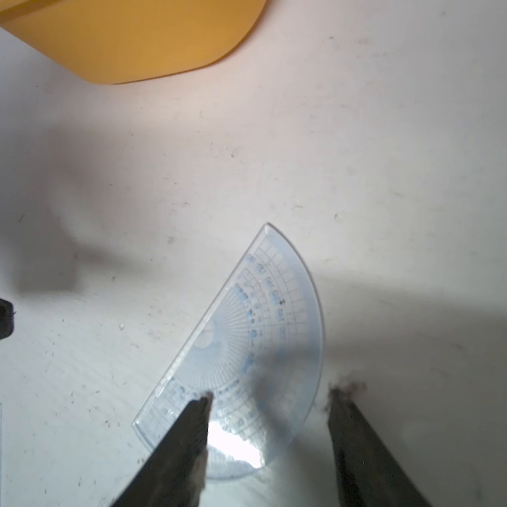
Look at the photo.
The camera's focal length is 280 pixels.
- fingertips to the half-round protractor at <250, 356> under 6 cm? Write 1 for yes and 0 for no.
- 1
